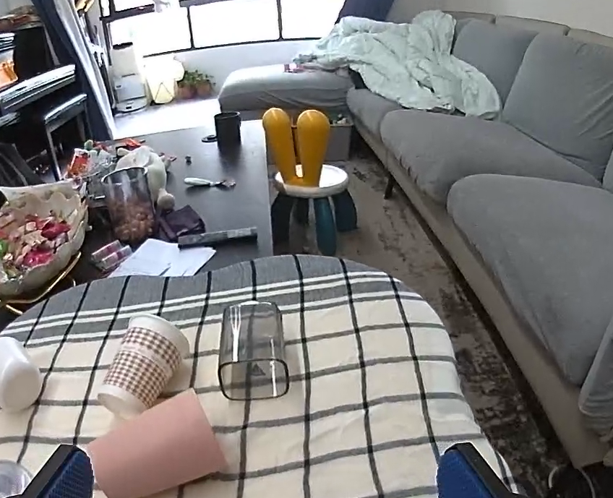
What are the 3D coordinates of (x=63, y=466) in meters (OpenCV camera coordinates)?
(-0.056, 0.048, 0.082)

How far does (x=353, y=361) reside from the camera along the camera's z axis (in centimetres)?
45.9

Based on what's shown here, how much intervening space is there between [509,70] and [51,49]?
3114 mm

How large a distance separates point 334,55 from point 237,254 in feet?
6.95

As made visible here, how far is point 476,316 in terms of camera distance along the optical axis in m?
1.27

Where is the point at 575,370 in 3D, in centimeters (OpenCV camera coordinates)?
(47.1, 18.6, 64.9)

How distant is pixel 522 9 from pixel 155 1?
324.8cm

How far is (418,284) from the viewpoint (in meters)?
1.42

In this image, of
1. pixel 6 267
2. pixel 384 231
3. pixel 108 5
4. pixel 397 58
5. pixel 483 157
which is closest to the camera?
pixel 6 267

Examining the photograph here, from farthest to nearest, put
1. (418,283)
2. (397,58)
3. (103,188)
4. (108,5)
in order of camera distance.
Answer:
(108,5)
(397,58)
(418,283)
(103,188)

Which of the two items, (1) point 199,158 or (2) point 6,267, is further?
(1) point 199,158

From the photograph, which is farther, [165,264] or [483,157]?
[483,157]

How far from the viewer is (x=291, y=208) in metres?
1.59

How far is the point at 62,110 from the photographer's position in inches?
97.55

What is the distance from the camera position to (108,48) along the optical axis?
4.05m

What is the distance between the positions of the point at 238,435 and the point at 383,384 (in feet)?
0.51

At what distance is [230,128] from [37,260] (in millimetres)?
901

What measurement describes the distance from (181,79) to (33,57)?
6.011 ft

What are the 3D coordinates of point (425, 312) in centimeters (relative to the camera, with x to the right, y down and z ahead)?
(14.5, 7.4, 52.6)

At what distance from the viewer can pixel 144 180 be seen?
0.85 metres

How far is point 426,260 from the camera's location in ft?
5.07

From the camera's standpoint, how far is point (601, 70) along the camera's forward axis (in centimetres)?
126.6

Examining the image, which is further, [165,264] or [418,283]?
[418,283]
